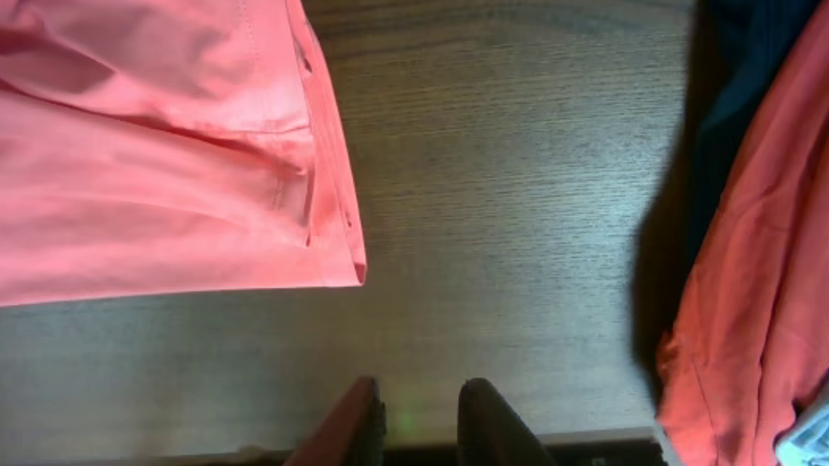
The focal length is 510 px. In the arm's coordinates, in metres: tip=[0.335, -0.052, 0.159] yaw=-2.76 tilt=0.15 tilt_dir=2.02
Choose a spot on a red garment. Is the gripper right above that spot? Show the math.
Red garment: at (812, 246)
Going straight down, the gripper lands at: (416, 92)
Error right in the image ≈ 0.178 m
Error up in the image ≈ -0.054 m
Image right, in the arm's axes = (cos(yaw), sin(yaw)) = (cos(-2.76), sin(-2.76)) = (-0.928, -0.372)
Image up, in the arm's axes = (-sin(yaw), cos(yaw)) = (0.372, -0.928)
Move = error right * image right + error up * image up = 0.178 * (-0.928, -0.372) + (-0.054) * (0.372, -0.928) = (-0.185, -0.016) m
Target = tip + move = (0.335, -0.052) + (-0.185, -0.016) = (0.150, -0.068) m
Length of the move = sqrt((-0.185)^2 + (-0.016)^2) = 0.186 m
Lined up (within 0.02 m)? 0.186 >= 0.02, so no
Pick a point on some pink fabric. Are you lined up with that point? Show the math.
Pink fabric: at (133, 159)
Going straight down, the gripper lands at: (416, 92)
Error right in the image ≈ -0.139 m
Error up in the image ≈ -0.032 m
Image right, in the arm's axes = (cos(yaw), sin(yaw)) = (cos(-2.76), sin(-2.76)) = (-0.928, -0.372)
Image up, in the arm's axes = (-sin(yaw), cos(yaw)) = (0.372, -0.928)
Move = error right * image right + error up * image up = -0.139 * (-0.928, -0.372) + (-0.032) * (0.372, -0.928) = (0.117, 0.081) m
Target = tip + move = (0.335, -0.052) + (0.117, 0.081) = (0.452, 0.029) m
Length of the move = sqrt(0.117^2 + 0.081^2) = 0.142 m
Lined up (within 0.02 m)? 0.142 >= 0.02, so no
